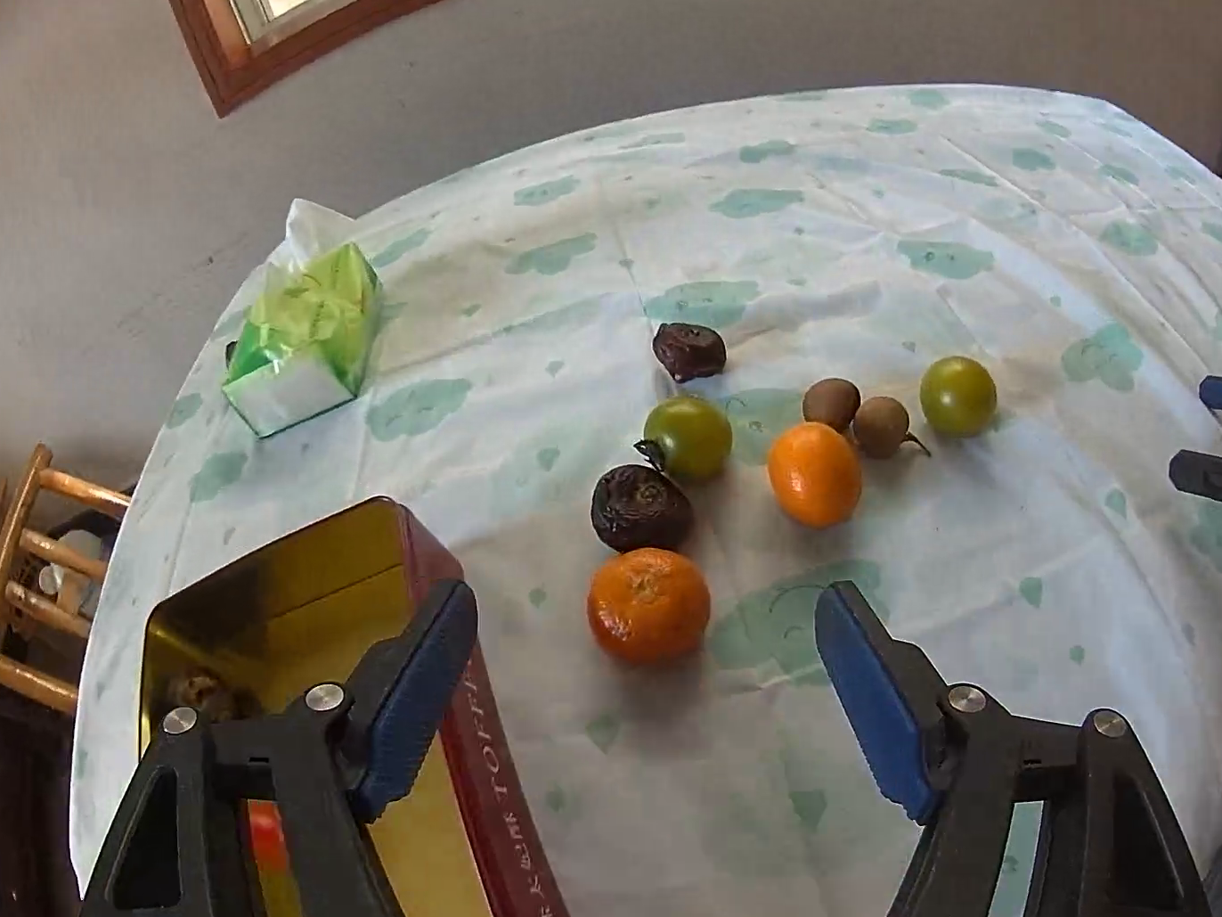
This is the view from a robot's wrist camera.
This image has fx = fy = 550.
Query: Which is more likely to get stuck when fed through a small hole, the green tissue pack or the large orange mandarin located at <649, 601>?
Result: the green tissue pack
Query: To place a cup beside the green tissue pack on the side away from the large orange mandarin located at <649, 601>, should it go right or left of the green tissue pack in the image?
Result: left
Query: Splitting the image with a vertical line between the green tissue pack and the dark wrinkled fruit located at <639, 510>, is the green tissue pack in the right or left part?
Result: left
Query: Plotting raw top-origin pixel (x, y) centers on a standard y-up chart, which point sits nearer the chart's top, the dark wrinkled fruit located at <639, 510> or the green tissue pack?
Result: the dark wrinkled fruit
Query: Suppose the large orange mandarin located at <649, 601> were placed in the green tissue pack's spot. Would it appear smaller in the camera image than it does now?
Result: yes
